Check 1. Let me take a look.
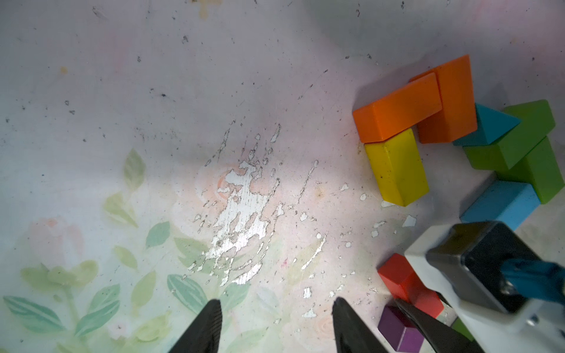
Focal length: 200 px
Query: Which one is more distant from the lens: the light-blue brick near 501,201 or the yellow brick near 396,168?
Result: light-blue brick
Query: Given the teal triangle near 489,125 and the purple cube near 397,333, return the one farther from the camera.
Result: purple cube
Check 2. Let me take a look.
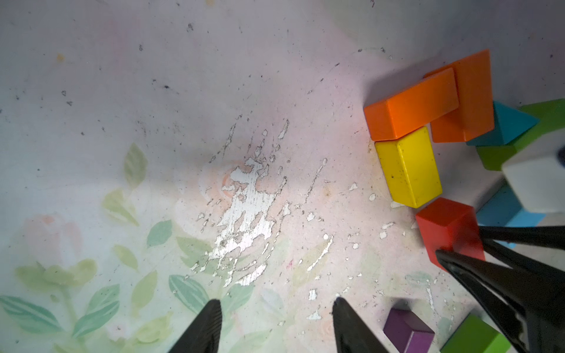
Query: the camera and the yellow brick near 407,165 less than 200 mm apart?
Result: yes
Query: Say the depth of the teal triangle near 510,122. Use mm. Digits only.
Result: 167
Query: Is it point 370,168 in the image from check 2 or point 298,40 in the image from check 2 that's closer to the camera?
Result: point 298,40 in the image from check 2
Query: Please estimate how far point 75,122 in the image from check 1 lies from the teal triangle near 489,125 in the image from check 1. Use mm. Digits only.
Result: 339
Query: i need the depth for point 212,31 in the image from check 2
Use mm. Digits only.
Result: 144
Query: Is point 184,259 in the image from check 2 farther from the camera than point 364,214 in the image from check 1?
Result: no
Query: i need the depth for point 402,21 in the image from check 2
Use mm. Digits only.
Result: 165
